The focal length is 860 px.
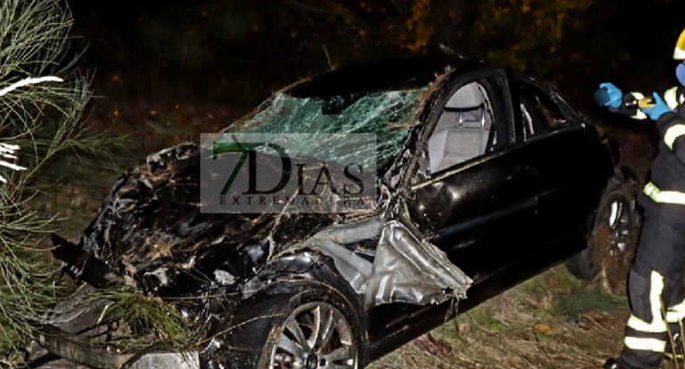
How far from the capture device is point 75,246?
14.4ft

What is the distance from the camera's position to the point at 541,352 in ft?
17.9

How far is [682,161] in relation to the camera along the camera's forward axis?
4.95 metres

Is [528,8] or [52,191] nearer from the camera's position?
[52,191]

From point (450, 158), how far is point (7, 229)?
2768 millimetres

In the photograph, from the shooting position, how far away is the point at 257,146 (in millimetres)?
5090

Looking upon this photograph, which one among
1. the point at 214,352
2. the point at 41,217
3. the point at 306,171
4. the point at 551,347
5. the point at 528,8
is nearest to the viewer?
the point at 214,352

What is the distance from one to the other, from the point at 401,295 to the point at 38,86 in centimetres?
220

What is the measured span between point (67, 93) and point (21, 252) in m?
1.39

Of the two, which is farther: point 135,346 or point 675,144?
point 675,144

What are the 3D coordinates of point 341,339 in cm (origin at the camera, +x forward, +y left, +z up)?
(416, 1, -74)

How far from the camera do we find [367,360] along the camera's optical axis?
4.26 meters

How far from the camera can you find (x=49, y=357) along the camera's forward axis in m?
4.20

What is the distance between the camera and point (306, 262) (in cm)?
413

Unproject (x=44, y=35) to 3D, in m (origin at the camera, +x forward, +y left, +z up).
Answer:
(4.39, 1.54, 0.77)

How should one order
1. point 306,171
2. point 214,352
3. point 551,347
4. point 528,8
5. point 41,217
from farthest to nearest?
point 528,8
point 41,217
point 551,347
point 306,171
point 214,352

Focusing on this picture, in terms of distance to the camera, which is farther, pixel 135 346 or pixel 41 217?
pixel 41 217

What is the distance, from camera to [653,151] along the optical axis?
11.5 metres

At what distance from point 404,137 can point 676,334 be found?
2293 mm

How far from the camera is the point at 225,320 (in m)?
3.84

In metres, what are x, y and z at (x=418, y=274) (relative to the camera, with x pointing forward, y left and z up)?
(4.38, -0.38, -0.45)

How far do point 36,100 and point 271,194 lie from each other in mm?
1311

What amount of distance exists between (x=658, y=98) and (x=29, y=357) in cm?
393
